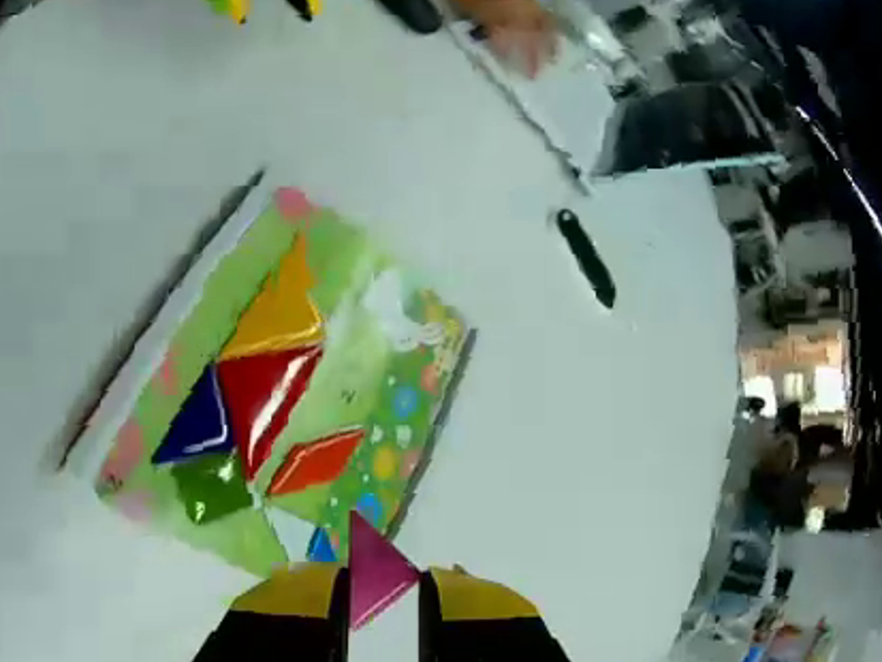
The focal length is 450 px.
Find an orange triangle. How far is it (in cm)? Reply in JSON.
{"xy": [280, 319], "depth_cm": 23.4}
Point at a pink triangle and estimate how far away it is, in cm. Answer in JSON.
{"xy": [385, 575], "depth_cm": 11.3}
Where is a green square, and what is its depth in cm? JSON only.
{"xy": [210, 483], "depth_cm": 19.9}
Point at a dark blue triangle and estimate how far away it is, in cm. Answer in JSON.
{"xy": [199, 430], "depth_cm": 20.0}
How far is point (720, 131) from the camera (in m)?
0.407
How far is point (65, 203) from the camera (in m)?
0.192
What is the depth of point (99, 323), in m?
0.199
